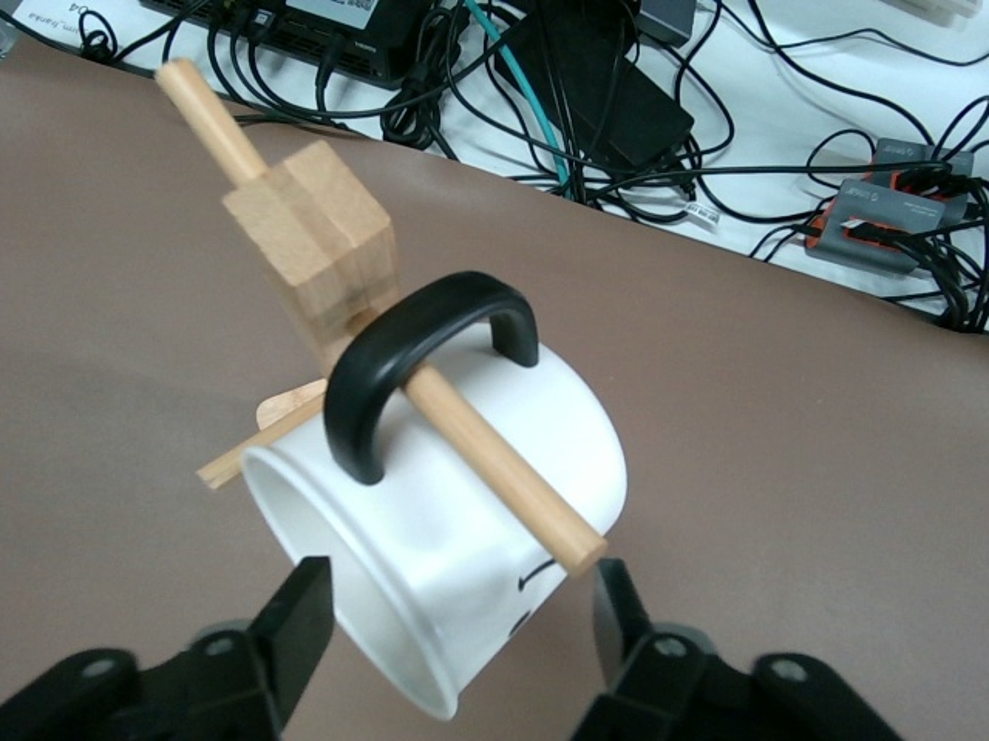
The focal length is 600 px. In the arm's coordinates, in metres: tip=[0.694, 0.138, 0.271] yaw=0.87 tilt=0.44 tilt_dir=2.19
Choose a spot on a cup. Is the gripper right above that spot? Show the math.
Cup: pixel (465, 558)
Going straight down, the gripper lands at: (461, 603)
Error right in the picture ≈ 0.000 m
Error up in the picture ≈ 0.011 m
Picture right, in the arm's axes = (cos(yaw), sin(yaw)) = (cos(0.87), sin(0.87)) = (0.645, 0.764)
Picture up, in the arm's axes = (-sin(yaw), cos(yaw)) = (-0.764, 0.645)
Move = error right × picture right + error up × picture up = 0.000 × (0.645, 0.764) + 0.011 × (-0.764, 0.645) = (-0.008, 0.007) m
New position = tip + move = (0.694, 0.138) + (-0.008, 0.007) = (0.686, 0.145) m
Distance to move = √((-0.008)² + 0.007²) = 0.011 m
Lined up (within 0.02 m)? 0.011 < 0.02, so yes
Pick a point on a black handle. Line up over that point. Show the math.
Black handle: pixel (396, 338)
Going straight down, the gripper lands at: (461, 603)
Error right in the picture ≈ -0.017 m
Error up in the picture ≈ 0.056 m
Picture right, in the arm's axes = (cos(yaw), sin(yaw)) = (cos(0.87), sin(0.87)) = (0.645, 0.764)
Picture up, in the arm's axes = (-sin(yaw), cos(yaw)) = (-0.764, 0.645)
Move = error right × picture right + error up × picture up = -0.017 × (0.645, 0.764) + 0.056 × (-0.764, 0.645) = (-0.054, 0.023) m
New position = tip + move = (0.694, 0.138) + (-0.054, 0.023) = (0.640, 0.161) m
Distance to move = √((-0.054)² + 0.023²) = 0.059 m
Lined up already (within 0.02 m)? 0.059 ≥ 0.02, so no
